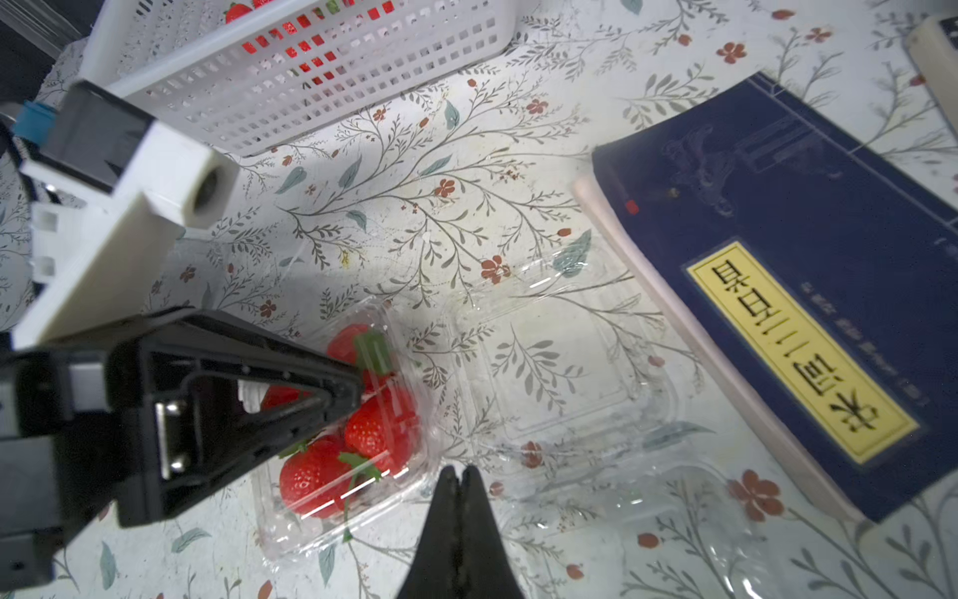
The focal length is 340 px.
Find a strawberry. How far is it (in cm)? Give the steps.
Location: (311, 470)
Opposite edges: (281, 469), (350, 481)
Apparent size = sqrt((350 - 281)^2 + (481 - 469)^2) = 70 px
Real size ≈ 3.7 cm
Distance from the camera = focal length * real size / apparent size = 340 * 3.7 / 70 = 18.0 cm
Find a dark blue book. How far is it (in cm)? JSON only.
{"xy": [803, 248], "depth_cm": 16.2}
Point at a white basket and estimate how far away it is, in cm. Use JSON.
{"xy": [251, 82], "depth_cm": 24.5}
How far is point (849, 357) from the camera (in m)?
0.143
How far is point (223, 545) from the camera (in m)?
0.211
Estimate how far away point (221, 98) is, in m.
0.253
